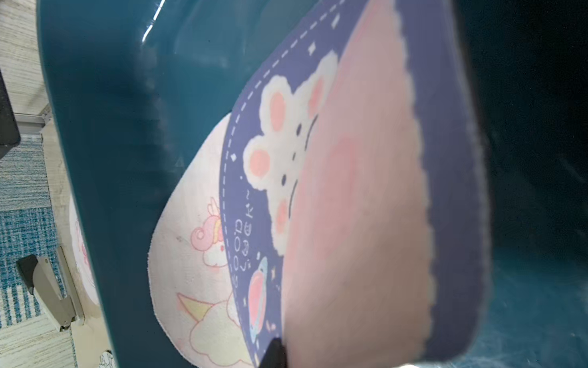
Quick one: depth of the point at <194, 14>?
8.3 inches
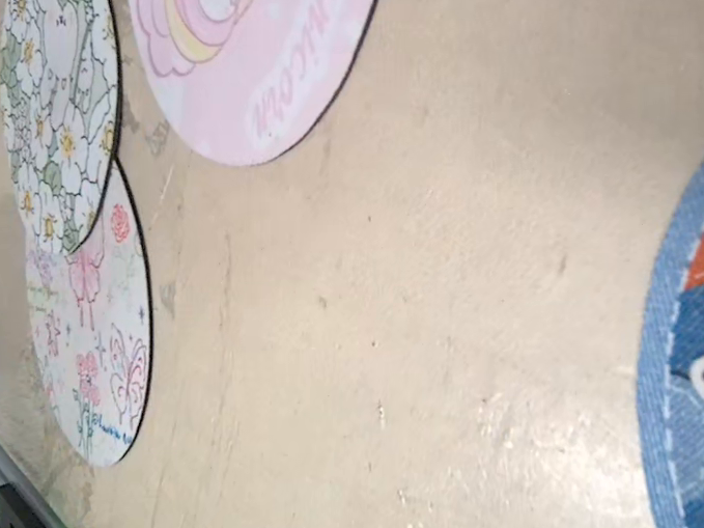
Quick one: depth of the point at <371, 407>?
9.5 inches
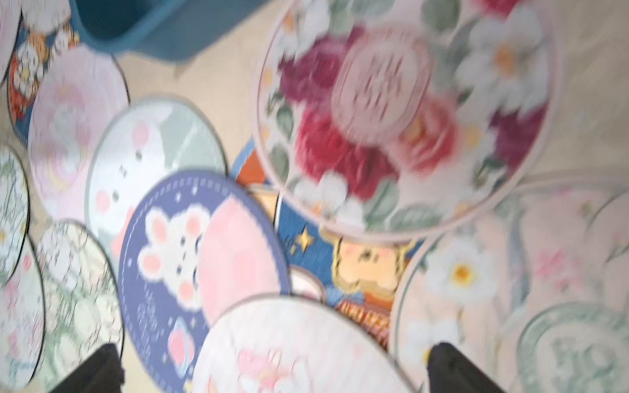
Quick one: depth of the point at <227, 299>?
10.0 inches
